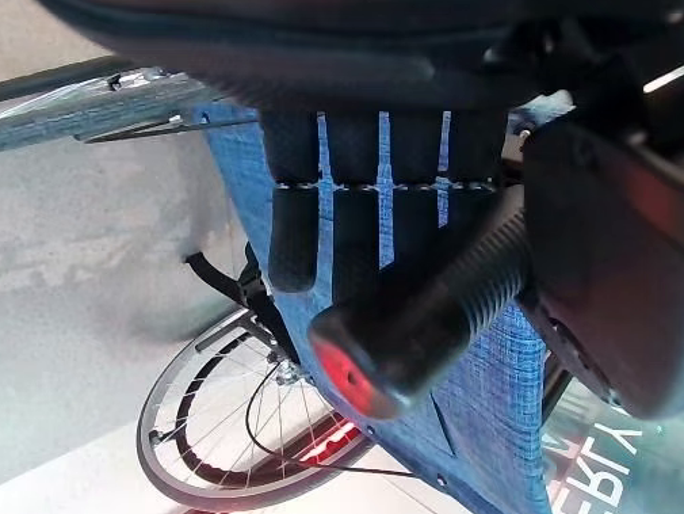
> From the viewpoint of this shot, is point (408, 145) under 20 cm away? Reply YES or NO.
YES.
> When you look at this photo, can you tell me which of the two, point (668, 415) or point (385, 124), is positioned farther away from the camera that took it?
Point (385, 124).
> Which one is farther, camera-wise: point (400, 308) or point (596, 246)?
Point (400, 308).
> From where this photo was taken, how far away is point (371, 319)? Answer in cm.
8.5 cm.
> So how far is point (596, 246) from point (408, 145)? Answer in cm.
6.1 cm.
